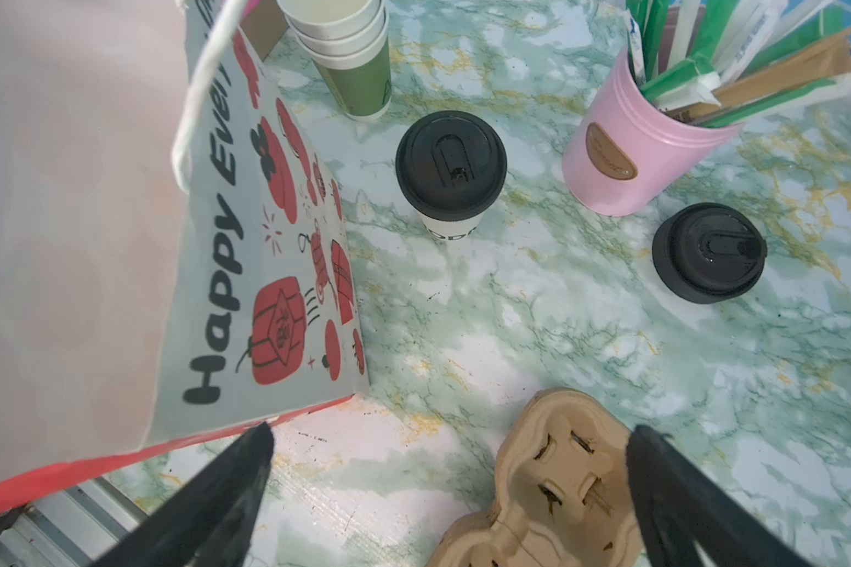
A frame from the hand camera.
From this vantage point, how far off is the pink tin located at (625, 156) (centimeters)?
29.8 centimeters
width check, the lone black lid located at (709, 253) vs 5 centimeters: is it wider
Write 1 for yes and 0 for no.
1
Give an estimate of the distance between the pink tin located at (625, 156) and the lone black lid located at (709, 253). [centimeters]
13.8 centimeters
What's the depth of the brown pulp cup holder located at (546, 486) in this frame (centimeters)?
28.8 centimeters
